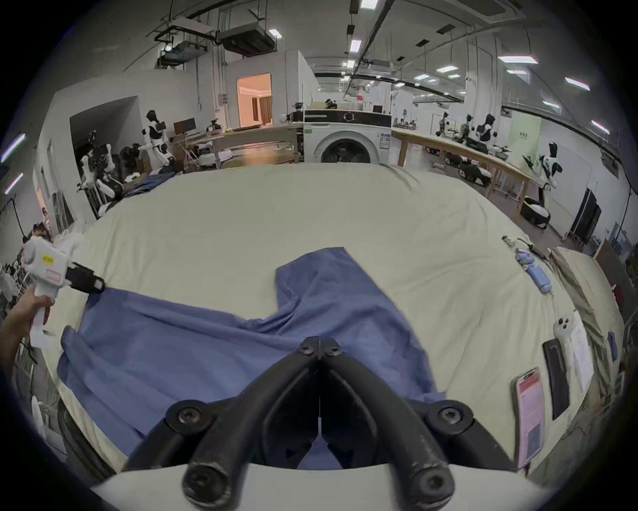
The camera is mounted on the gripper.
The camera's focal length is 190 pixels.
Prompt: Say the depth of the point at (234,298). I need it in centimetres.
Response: It's roughly 25.7 cm from the lens.

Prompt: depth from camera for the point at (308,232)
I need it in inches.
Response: About 14.9 in from the camera.

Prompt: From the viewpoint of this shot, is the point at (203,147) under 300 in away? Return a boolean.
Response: true

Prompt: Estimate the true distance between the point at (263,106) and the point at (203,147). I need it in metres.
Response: About 3.563 m.

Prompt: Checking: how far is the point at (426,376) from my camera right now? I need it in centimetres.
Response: That's 16.3 cm.

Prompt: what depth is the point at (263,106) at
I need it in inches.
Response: It's roughly 194.0 in from the lens.

